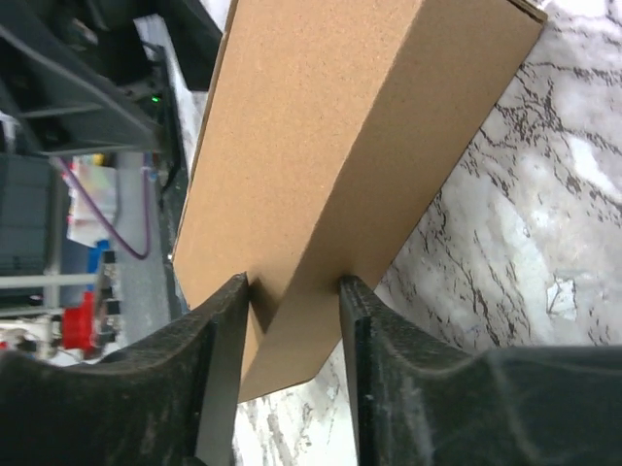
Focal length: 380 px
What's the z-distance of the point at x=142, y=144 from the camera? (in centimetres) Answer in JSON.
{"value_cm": 19.3}

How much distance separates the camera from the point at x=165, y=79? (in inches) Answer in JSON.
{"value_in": 18.5}

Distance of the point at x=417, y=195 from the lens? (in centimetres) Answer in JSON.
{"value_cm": 13.5}

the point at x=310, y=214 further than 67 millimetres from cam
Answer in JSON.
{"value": true}

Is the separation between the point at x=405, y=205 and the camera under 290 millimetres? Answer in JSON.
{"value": true}

